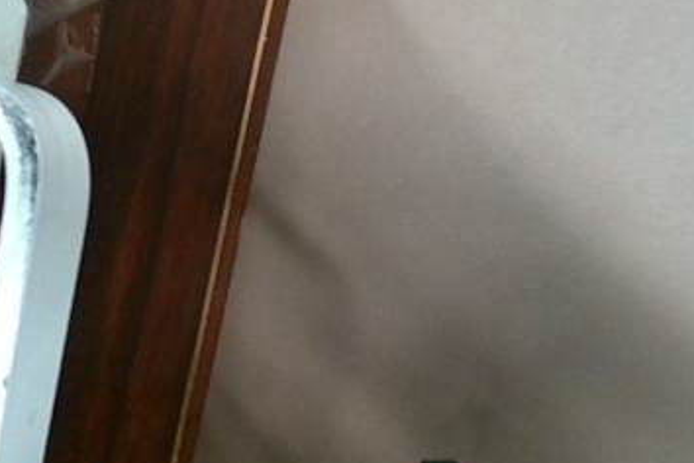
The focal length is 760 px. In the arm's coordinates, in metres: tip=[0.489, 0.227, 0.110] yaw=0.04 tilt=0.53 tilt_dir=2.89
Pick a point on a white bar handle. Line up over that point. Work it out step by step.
White bar handle: pixel (14, 356)
Going straight down, the gripper lands at: (379, 329)
Offset right in the picture ~ -0.005 m
Offset up in the picture ~ 0.025 m (measured parallel to the ground, though from here the point appears below the landing spot)
Picture right, in the arm's axes = (cos(yaw), sin(yaw)) = (cos(0.04), sin(0.04)) = (0.999, 0.040)
Picture up, in the arm's axes = (-sin(yaw), cos(yaw)) = (-0.040, 0.999)
Move = offset right * picture right + offset up * picture up = -0.005 * (0.999, 0.040) + 0.025 * (-0.040, 0.999) = (-0.006, 0.025) m
New position = tip + move = (0.489, 0.227) + (-0.006, 0.025) = (0.483, 0.252) m
Distance to move = sqrt((-0.006)**2 + 0.025**2) = 0.026 m
Lined up before the move (within 0.02 m)? 0.026 >= 0.02, so no
